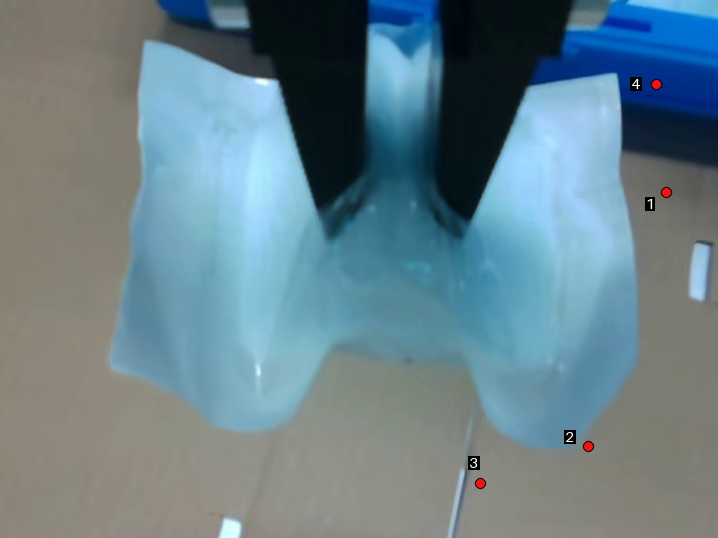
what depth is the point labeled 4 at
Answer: 33.7 cm
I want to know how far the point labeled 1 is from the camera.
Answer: 35.9 cm
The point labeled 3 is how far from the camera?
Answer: 31.2 cm
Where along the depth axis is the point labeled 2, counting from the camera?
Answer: 31.8 cm
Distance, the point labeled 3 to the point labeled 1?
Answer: 15.5 cm
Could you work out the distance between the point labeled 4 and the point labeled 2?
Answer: 15.2 cm
